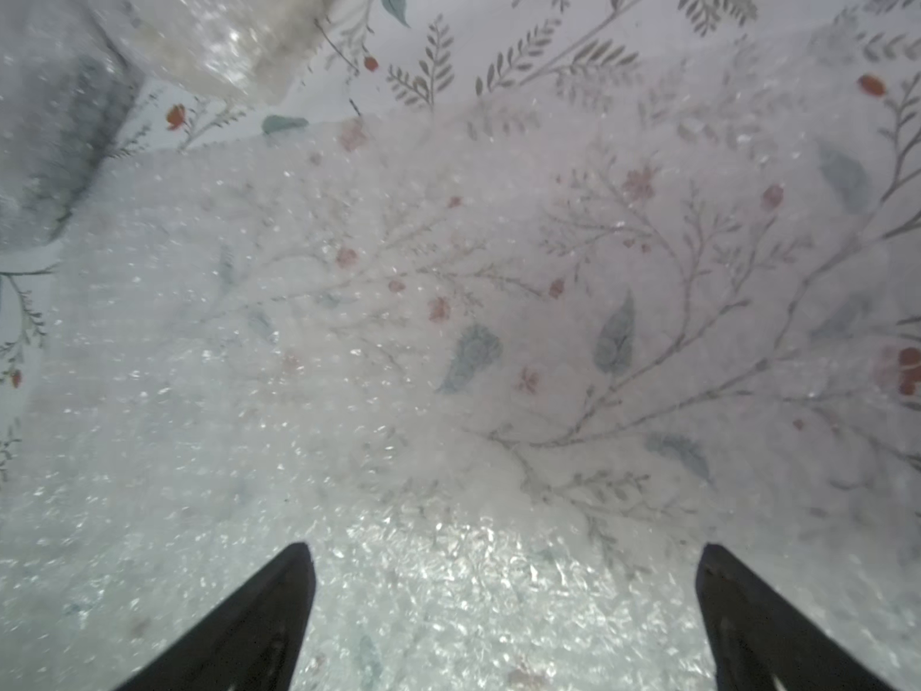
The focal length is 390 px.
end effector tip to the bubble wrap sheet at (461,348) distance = 92 millimetres.
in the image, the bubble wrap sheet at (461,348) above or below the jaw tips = Above.
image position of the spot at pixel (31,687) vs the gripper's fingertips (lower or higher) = Lower.
